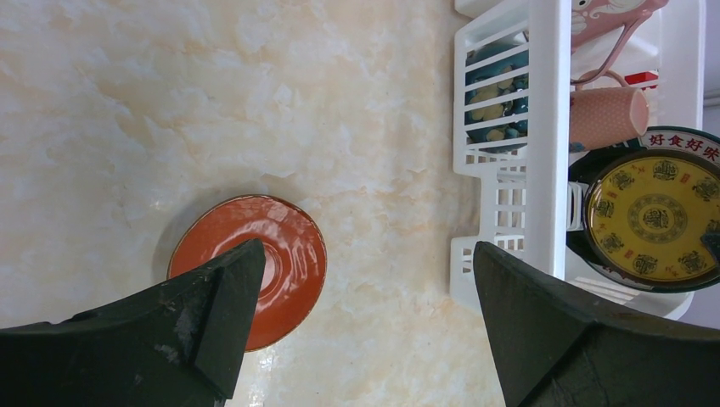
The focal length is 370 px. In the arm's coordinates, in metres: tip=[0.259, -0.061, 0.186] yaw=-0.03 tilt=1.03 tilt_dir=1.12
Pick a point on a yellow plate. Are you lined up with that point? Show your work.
Yellow plate: pixel (653, 197)
Spot straight below the gripper: (246, 232)
Error right in the image ≈ 0.421 m
Error up in the image ≈ 0.035 m
Image right, in the arm's axes = (cos(yaw), sin(yaw)) = (cos(-0.03), sin(-0.03)) = (1.000, -0.030)
Image up, in the arm's axes = (-sin(yaw), cos(yaw)) = (0.030, 1.000)
Move = error right * image right + error up * image up = 0.421 * (1.000, -0.030) + 0.035 * (0.030, 1.000) = (0.422, 0.022) m
New position = tip + move = (0.259, -0.061) + (0.422, 0.022) = (0.681, -0.039) m
Distance to move = sqrt(0.422^2 + 0.022^2) = 0.423 m
Lined up (within 0.02 m)? 0.423 >= 0.02, so no
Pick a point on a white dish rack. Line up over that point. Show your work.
White dish rack: pixel (525, 220)
Spot straight below the gripper: (246, 232)
Error right in the image ≈ 0.192 m
Error up in the image ≈ 0.010 m
Image right, in the arm's axes = (cos(yaw), sin(yaw)) = (cos(-0.03), sin(-0.03)) = (1.000, -0.030)
Image up, in the arm's axes = (-sin(yaw), cos(yaw)) = (0.030, 1.000)
Move = error right * image right + error up * image up = 0.192 * (1.000, -0.030) + 0.010 * (0.030, 1.000) = (0.192, 0.004) m
New position = tip + move = (0.259, -0.061) + (0.192, 0.004) = (0.451, -0.057) m
Distance to move = sqrt(0.192^2 + 0.004^2) = 0.192 m
Already lined up (within 0.02 m)? 0.192 >= 0.02, so no
